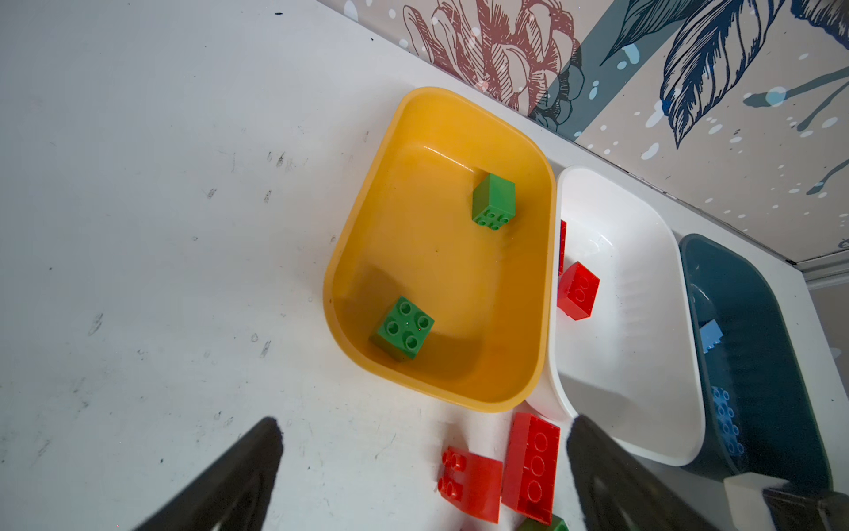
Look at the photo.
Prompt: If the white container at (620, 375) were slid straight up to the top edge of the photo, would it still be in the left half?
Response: No

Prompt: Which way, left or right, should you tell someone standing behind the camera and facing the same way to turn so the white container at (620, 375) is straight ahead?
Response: Right

